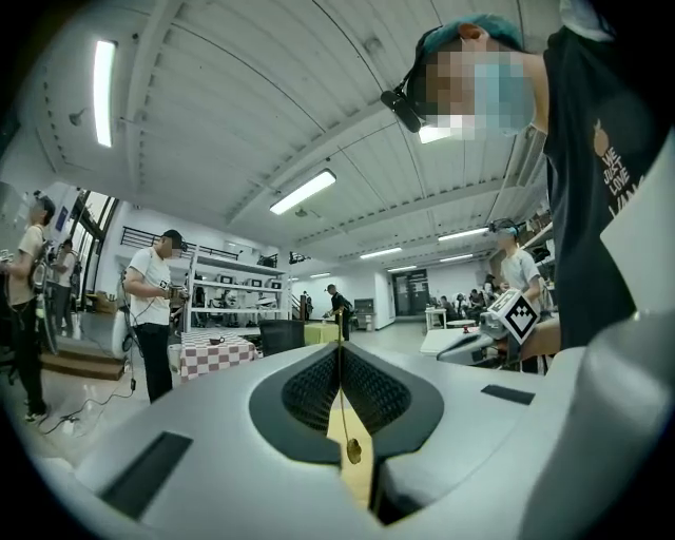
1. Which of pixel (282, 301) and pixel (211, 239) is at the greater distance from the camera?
Pixel (211, 239)
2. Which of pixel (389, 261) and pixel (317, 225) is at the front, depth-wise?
Pixel (317, 225)
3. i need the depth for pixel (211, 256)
~2.21 m
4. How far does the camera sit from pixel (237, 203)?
~2.61 m
